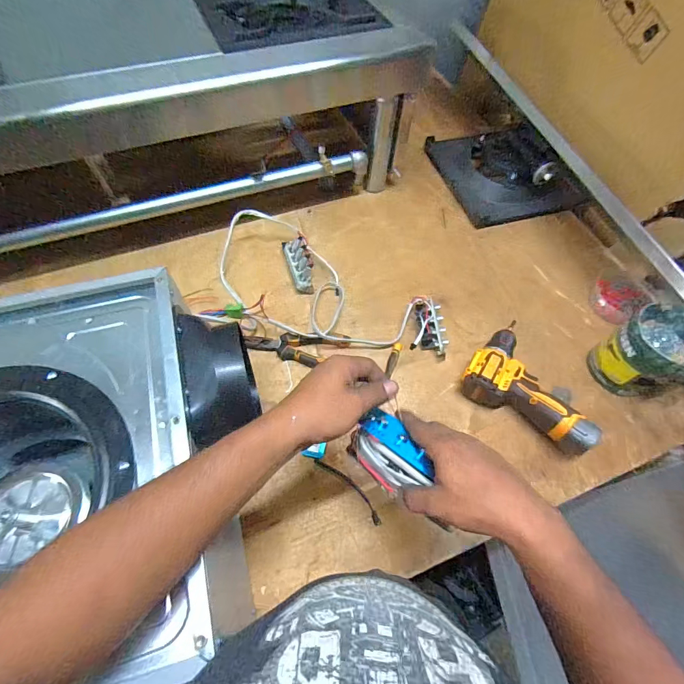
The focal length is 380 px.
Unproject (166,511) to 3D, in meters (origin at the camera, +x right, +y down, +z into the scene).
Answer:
(-0.130, 0.125, 0.279)

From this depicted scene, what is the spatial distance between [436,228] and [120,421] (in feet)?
2.29

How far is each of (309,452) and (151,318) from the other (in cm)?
29.2

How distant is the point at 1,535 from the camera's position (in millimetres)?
400

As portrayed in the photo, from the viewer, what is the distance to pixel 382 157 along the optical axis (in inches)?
31.70

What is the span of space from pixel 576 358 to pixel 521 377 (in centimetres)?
16.0

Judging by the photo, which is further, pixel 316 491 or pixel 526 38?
pixel 526 38

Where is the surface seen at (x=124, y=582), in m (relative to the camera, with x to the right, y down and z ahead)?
(-0.147, 0.162, 0.255)

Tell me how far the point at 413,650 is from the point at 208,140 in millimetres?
917

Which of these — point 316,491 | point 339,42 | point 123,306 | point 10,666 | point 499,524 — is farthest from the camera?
point 339,42

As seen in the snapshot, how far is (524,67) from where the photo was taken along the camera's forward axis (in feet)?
3.05

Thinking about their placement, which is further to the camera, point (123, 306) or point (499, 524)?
point (123, 306)

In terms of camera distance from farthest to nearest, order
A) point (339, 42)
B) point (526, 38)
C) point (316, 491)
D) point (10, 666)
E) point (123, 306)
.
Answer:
point (526, 38), point (339, 42), point (316, 491), point (123, 306), point (10, 666)

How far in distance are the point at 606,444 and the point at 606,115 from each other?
687 mm

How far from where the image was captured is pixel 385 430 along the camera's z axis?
39.7cm

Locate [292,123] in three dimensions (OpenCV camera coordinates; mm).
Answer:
(-116, -510, 882)

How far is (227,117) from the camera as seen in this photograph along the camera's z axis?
32.06 inches

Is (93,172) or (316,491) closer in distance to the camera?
(316,491)

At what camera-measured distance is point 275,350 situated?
64.6 centimetres

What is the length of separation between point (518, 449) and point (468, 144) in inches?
28.33

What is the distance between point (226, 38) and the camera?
627 millimetres

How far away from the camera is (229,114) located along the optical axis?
814 mm

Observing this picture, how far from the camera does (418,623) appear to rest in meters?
0.28
